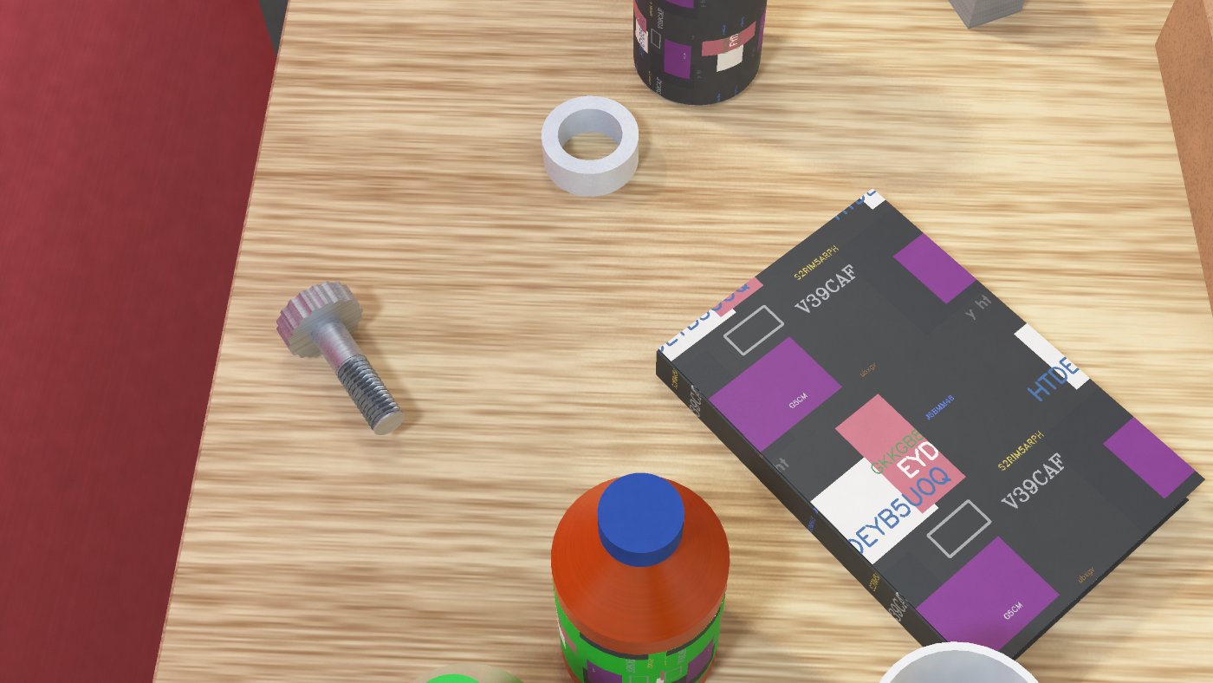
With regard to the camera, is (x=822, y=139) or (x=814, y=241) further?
(x=822, y=139)

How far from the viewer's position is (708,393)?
669 millimetres

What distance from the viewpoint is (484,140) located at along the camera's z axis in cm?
76.8

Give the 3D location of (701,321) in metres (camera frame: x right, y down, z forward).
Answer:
(0.043, -0.009, 0.688)

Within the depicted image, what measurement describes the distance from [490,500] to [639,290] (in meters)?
0.128

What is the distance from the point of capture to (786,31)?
80.2cm

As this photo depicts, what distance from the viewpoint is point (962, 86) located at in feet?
2.565

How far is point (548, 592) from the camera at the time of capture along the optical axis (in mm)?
648

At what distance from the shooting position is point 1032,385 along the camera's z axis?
66.9cm

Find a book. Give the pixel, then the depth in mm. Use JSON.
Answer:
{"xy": [925, 432], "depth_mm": 658}

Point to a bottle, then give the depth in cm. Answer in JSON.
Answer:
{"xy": [639, 582], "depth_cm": 53.0}

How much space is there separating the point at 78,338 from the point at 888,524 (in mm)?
613

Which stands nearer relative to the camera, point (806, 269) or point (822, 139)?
point (806, 269)

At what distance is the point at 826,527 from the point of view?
25.26 inches

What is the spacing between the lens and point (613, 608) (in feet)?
1.759

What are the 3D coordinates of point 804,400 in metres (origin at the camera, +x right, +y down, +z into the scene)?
(0.087, 0.026, 0.667)

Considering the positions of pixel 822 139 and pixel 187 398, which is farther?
pixel 187 398

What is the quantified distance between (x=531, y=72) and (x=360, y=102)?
9.0cm

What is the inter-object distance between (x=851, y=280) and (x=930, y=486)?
10.7 centimetres
